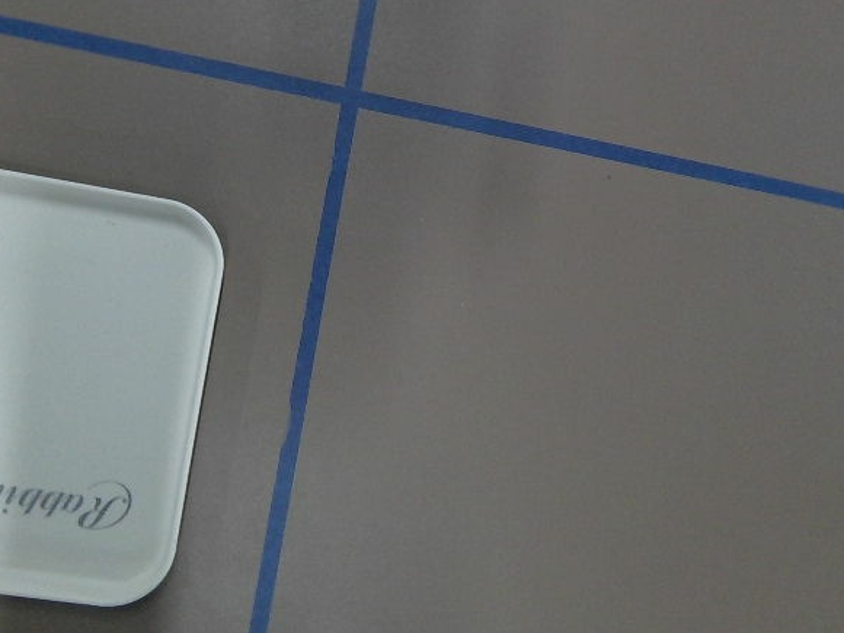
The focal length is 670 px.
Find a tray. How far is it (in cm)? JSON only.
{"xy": [67, 296], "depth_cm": 37.4}
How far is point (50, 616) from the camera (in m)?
0.374
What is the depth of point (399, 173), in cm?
39.8
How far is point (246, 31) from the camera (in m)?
0.387
